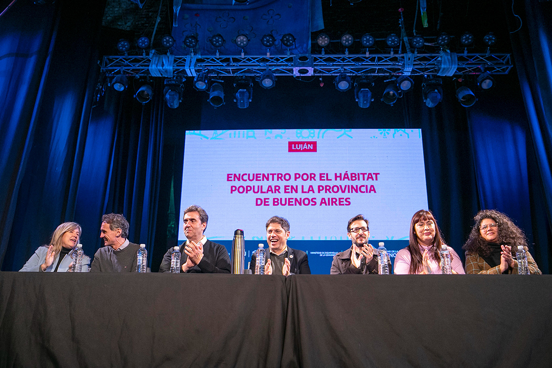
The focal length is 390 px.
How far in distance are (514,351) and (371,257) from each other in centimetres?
83

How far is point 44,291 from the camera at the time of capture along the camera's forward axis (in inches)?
58.8

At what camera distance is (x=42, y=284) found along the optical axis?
1.51 m

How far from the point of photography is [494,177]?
180 inches

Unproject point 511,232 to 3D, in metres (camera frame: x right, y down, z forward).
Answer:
(1.49, 0.30, 2.48)

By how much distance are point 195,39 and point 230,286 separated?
3504 mm

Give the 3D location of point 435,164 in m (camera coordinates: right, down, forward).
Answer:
(1.95, -0.23, 4.80)

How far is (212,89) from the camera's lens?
4.64 meters

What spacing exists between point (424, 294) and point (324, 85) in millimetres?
4096

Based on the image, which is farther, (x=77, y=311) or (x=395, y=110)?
(x=395, y=110)

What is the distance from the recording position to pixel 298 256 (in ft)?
9.66

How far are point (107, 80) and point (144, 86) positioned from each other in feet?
1.80

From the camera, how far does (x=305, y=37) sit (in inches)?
170

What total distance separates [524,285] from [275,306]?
0.92 metres

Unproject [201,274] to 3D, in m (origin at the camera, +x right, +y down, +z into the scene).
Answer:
(-0.29, 0.35, 1.53)

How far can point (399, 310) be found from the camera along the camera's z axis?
1417 mm

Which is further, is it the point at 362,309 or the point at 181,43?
the point at 181,43

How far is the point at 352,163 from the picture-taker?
4.68 m

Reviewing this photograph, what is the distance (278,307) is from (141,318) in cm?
51

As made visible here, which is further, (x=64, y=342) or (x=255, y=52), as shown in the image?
(x=255, y=52)

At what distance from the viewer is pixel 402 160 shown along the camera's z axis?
4.68m
